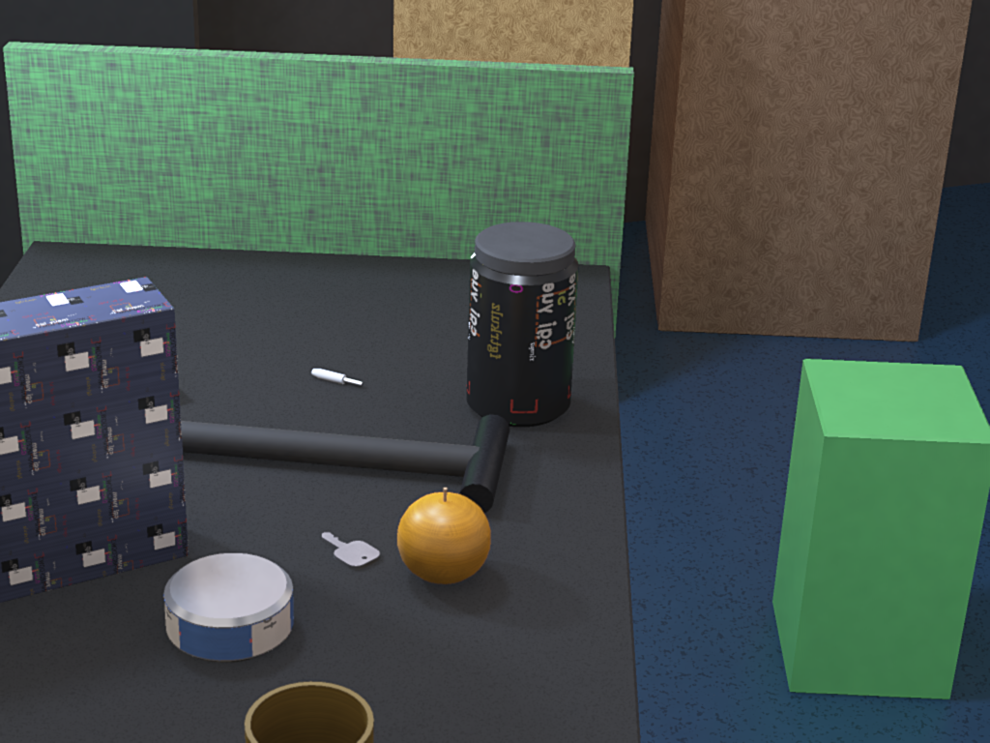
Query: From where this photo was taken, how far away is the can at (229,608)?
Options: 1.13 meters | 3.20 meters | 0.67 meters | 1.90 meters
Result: 1.13 meters
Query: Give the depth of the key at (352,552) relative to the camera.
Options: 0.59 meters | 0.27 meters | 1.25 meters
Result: 1.25 meters
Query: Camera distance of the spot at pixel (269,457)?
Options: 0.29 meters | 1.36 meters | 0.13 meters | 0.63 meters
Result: 1.36 meters
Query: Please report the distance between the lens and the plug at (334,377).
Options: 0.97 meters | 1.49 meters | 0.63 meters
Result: 1.49 meters
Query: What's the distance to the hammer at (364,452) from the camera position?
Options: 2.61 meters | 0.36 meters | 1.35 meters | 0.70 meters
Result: 1.35 meters
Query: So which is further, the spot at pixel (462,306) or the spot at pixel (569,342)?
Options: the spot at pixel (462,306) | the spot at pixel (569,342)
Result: the spot at pixel (462,306)
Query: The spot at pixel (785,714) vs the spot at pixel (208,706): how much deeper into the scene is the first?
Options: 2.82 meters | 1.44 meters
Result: 1.44 meters
